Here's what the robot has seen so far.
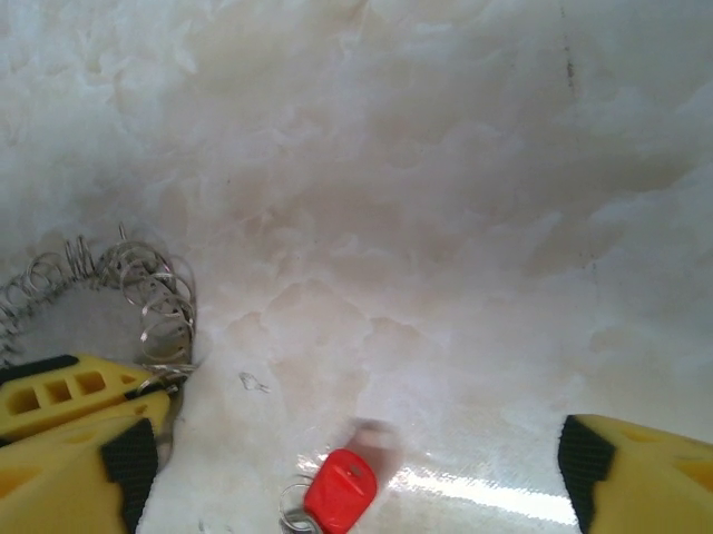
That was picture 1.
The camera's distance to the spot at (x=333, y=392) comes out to 17.1 centimetres.
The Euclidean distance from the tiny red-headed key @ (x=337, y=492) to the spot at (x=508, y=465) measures 6.2 centimetres.
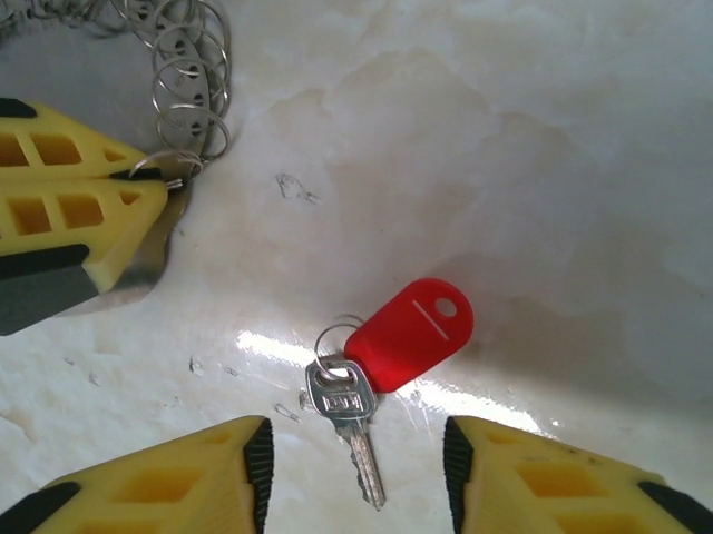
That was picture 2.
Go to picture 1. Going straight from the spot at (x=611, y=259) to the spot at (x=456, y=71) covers 7.8 centimetres.
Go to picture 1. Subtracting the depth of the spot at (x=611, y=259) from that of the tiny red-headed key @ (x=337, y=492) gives 3.3 centimetres.
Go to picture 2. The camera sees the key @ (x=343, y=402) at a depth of 14.1 centimetres.
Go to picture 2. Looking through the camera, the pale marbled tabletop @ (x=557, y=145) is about 11.2 centimetres away.
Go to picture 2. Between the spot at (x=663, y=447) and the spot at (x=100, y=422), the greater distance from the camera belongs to the spot at (x=100, y=422).
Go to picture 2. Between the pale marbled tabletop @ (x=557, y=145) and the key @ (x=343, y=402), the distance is 9.8 centimetres.
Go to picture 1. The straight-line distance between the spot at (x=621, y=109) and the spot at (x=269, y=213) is 12.8 centimetres.
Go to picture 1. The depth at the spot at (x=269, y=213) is 18.2 centimetres.
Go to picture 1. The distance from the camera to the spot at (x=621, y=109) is 12.6 centimetres.
